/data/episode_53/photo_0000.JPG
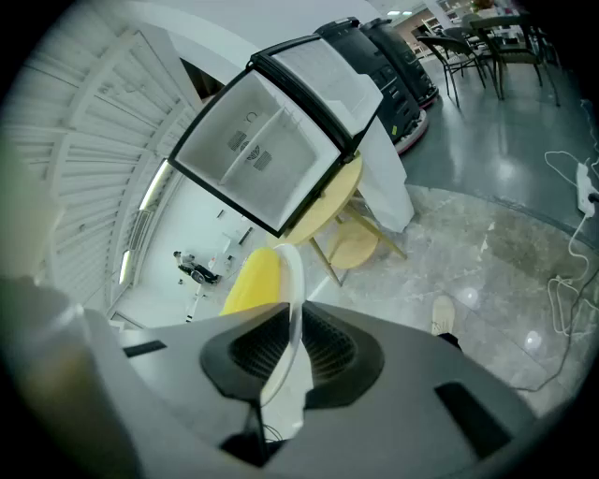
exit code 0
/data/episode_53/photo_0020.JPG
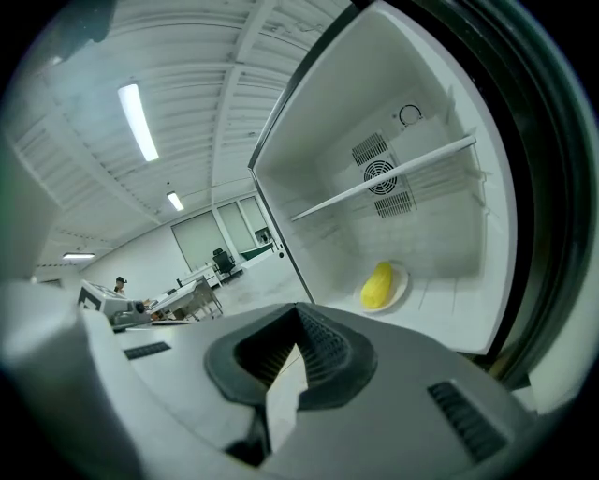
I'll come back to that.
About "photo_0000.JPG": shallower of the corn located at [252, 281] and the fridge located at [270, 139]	the corn
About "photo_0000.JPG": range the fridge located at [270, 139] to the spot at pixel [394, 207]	0.797 metres
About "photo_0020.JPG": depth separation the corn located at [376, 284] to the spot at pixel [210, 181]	3.011 metres
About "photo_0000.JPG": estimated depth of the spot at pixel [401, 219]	0.832 metres
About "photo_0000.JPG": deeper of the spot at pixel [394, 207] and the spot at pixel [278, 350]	the spot at pixel [394, 207]
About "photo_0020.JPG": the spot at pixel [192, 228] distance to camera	3.912 metres
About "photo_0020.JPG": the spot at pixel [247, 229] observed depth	4.365 metres
